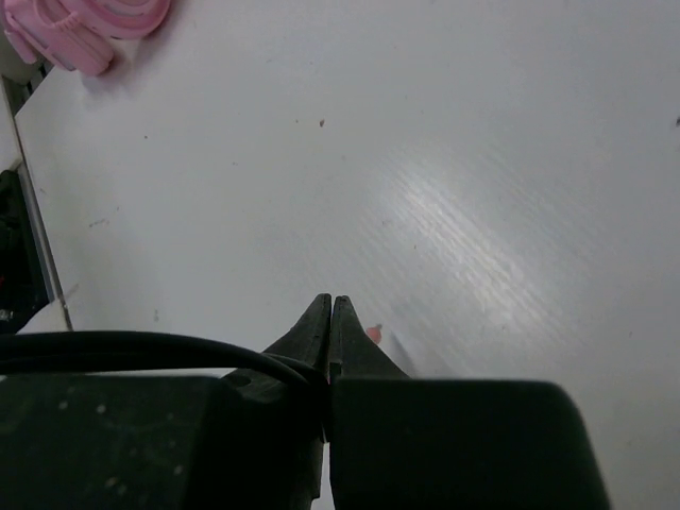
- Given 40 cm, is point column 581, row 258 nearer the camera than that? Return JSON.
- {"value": true}
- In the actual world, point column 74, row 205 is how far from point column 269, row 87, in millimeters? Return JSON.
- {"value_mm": 231}
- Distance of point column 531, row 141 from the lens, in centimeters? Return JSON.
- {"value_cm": 21.5}
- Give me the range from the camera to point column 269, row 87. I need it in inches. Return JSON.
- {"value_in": 12.4}
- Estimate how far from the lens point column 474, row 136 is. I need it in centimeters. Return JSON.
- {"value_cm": 23.0}
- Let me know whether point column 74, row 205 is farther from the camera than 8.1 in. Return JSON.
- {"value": true}
